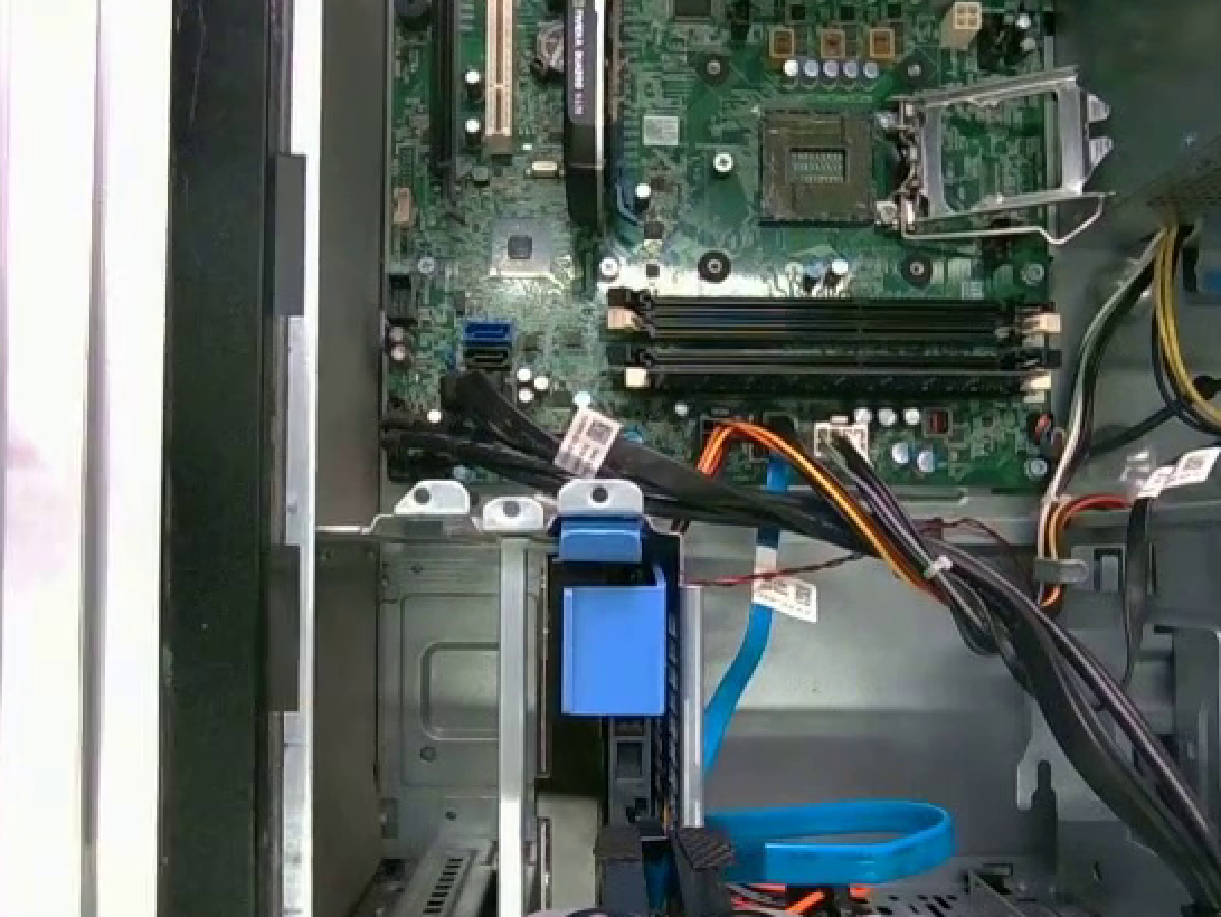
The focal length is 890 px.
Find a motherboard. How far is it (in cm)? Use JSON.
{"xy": [654, 186], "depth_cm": 32.9}
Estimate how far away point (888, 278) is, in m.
0.329
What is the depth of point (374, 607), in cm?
32.8
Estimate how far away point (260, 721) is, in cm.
16.6
